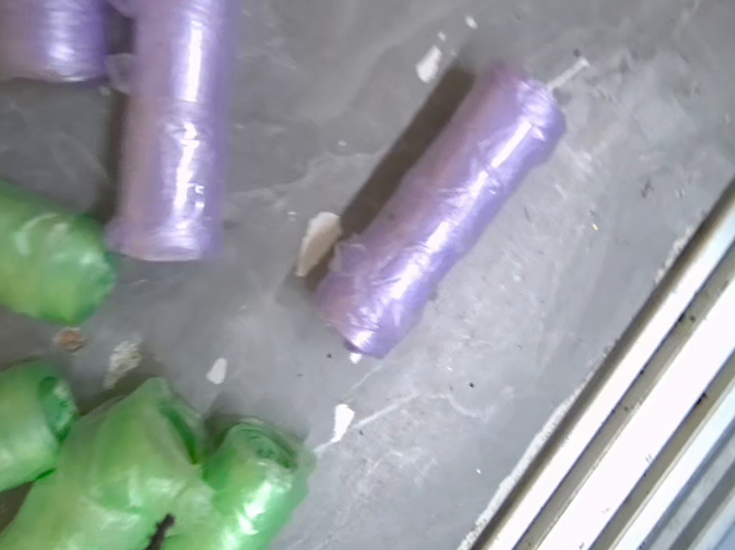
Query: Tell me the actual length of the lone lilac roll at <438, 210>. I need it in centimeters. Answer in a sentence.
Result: The object referred to as the lone lilac roll at <438, 210> is roughly 10.4 centimeters long.
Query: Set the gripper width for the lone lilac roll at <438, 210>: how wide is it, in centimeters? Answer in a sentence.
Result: The width of the lone lilac roll at <438, 210> is 3.3 centimeters.
